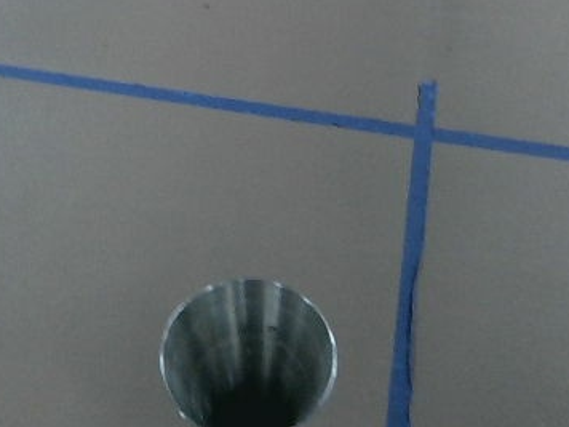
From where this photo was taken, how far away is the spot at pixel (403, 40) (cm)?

about 45.2 cm

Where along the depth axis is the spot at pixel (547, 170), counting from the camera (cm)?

about 39.3 cm

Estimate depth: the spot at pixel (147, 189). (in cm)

about 38.2 cm

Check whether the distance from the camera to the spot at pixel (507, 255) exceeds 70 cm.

no

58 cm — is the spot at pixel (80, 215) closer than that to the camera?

yes

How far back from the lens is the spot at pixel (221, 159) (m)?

about 0.394 m

